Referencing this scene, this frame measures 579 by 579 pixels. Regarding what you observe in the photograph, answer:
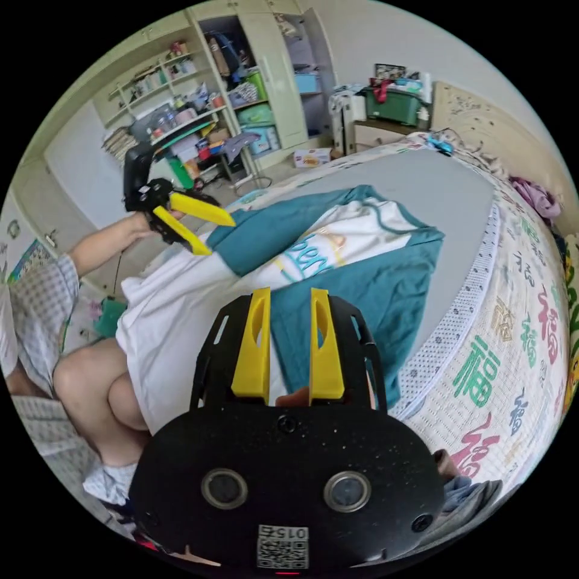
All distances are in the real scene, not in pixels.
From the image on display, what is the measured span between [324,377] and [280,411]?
0.023 m

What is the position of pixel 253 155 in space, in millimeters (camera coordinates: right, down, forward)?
(-459, -1689, 1697)

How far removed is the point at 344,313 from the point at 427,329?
213 mm

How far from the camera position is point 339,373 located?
0.064 m

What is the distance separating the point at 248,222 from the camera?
0.375m

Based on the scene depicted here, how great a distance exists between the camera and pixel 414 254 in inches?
10.16

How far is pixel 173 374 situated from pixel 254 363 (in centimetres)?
28.2

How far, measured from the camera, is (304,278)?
26.9 cm

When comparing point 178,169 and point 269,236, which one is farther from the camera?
point 178,169

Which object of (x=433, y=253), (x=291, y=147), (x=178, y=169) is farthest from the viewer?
(x=291, y=147)

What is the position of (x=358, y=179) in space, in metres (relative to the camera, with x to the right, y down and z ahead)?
(0.212, -0.348, 0.436)

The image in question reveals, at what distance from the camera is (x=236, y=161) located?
151.7 centimetres

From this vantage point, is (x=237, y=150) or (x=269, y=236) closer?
(x=269, y=236)

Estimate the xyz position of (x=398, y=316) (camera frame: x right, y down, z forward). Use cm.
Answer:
(15.6, 3.6, 21.4)

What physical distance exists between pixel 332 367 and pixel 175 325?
329 millimetres

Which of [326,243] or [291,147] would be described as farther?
[291,147]

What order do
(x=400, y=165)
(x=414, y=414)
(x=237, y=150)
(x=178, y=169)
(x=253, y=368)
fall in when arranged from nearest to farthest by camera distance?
(x=253, y=368) → (x=414, y=414) → (x=400, y=165) → (x=237, y=150) → (x=178, y=169)

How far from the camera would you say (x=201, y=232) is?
462mm

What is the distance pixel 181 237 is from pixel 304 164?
1.959m

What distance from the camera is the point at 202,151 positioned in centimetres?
148.8

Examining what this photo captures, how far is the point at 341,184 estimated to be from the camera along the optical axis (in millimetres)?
427

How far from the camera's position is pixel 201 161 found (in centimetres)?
163.7

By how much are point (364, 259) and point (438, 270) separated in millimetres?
148
